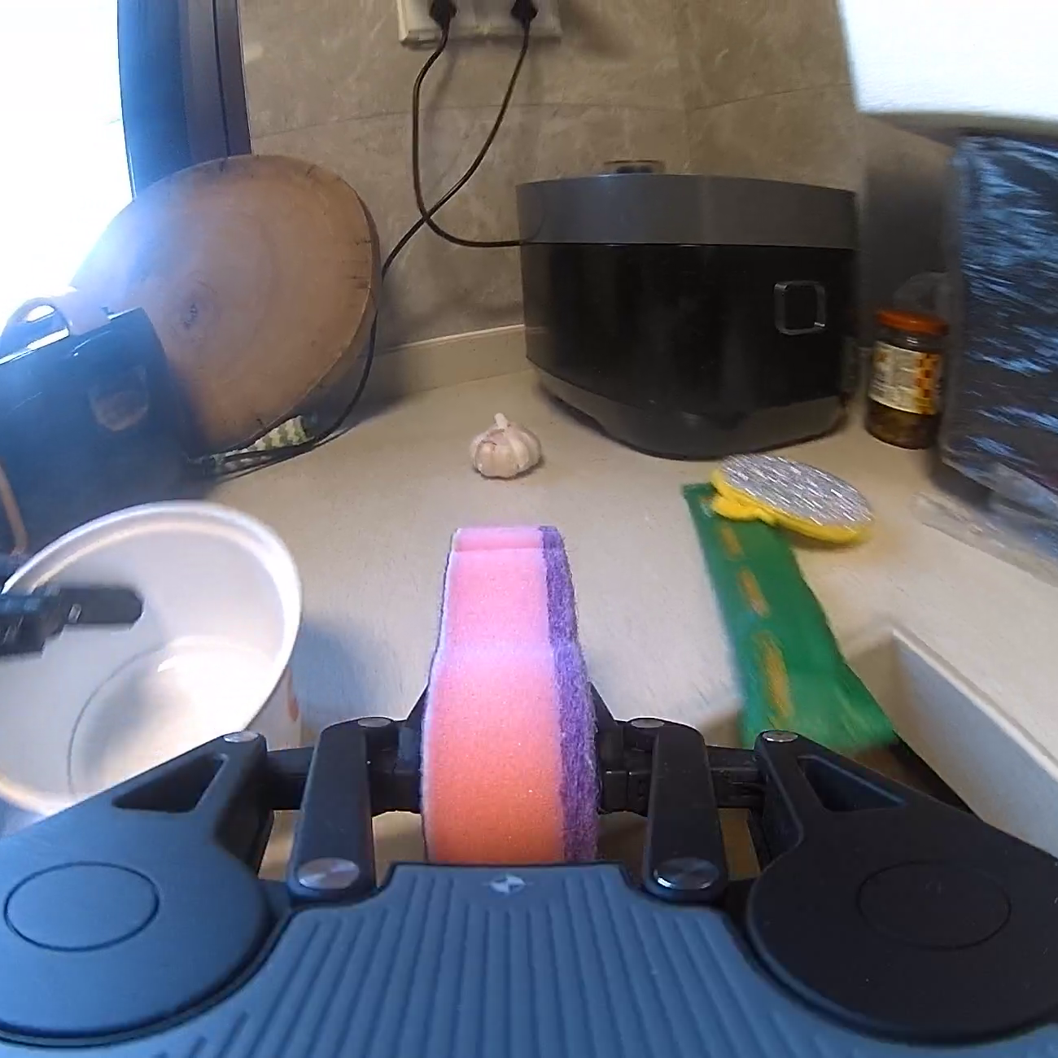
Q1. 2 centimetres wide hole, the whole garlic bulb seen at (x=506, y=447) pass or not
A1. No

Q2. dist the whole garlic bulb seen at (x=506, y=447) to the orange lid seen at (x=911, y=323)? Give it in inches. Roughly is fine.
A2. Roughly 14 inches in a straight line.

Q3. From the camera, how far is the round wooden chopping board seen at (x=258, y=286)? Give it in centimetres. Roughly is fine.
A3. I'd estimate 52 centimetres.

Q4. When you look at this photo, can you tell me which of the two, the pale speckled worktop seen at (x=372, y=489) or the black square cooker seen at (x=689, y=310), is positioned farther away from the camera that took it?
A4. That would be the pale speckled worktop.

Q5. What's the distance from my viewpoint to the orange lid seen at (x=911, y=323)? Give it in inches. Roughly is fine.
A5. It's 16 inches away.

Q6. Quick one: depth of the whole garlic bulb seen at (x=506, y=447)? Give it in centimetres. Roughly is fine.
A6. Somewhere near 45 centimetres.

